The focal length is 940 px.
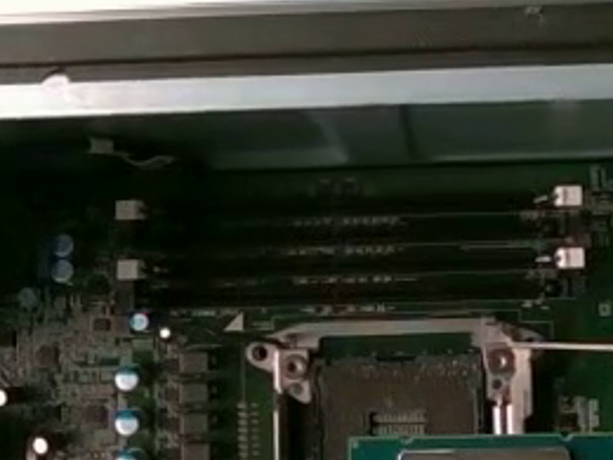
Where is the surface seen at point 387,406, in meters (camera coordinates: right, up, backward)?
(0.028, -0.060, -0.319)

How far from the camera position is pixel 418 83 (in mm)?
178

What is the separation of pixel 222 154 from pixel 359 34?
0.154m

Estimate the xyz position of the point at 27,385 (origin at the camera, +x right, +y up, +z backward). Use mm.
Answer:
(-97, -54, -343)

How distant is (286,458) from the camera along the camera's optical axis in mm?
323

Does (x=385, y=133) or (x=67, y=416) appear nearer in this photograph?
(x=385, y=133)

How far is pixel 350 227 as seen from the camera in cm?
32.7

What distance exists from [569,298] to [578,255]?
0.86 inches

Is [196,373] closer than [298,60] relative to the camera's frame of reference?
No

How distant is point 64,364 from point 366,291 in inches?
4.29

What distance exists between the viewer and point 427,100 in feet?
0.588

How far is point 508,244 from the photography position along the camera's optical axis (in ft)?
1.037

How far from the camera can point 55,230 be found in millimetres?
344

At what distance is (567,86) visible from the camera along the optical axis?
174 millimetres

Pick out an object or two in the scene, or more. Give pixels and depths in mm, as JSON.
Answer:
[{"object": "open socket", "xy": [397, 390], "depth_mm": 319}]

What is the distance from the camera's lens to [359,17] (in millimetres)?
181
